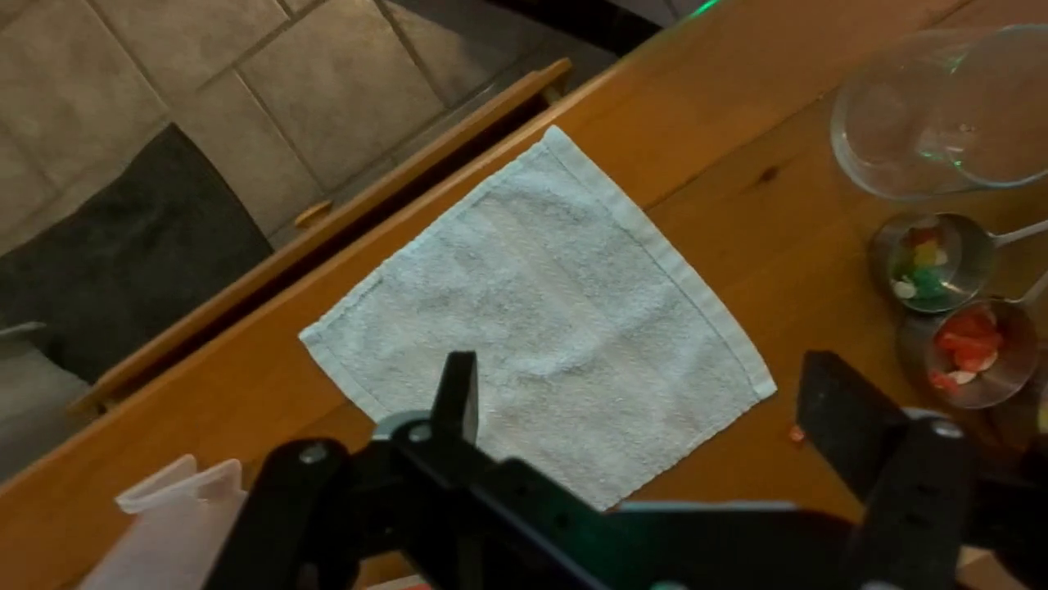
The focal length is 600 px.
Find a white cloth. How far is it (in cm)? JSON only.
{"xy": [544, 281], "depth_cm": 39.6}
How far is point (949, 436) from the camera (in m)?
0.11
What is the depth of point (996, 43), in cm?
36.3
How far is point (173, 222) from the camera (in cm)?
127.2
